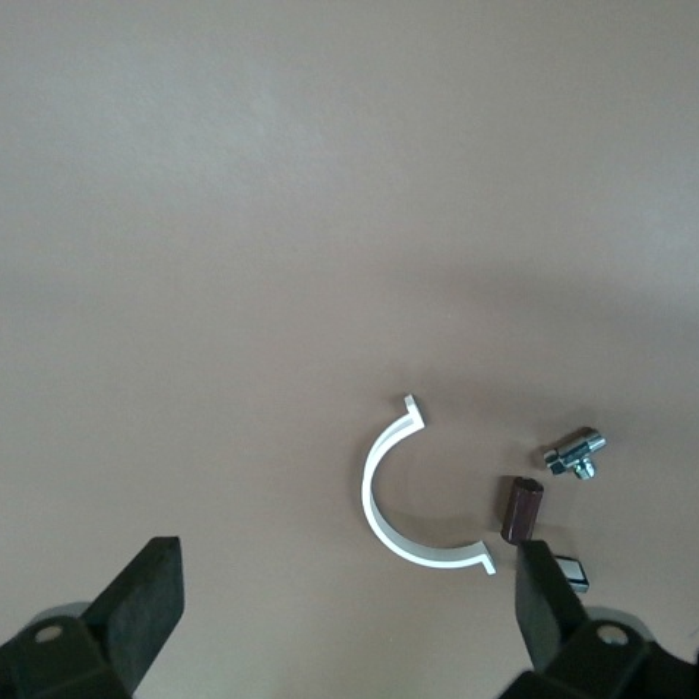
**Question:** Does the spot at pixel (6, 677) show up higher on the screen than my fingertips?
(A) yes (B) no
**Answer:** B

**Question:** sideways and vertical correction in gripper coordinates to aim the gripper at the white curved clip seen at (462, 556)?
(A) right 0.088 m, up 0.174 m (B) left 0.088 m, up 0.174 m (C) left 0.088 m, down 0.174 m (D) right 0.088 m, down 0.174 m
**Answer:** D

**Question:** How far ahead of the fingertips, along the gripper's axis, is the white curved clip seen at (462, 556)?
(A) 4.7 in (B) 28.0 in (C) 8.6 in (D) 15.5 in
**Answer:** D

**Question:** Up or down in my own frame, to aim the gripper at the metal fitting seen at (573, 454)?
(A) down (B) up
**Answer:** A

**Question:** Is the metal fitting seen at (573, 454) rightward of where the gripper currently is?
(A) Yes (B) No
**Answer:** A

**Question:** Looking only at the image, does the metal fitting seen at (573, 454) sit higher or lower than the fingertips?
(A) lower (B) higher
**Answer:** B

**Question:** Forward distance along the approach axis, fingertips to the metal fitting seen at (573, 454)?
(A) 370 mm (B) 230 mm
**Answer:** A

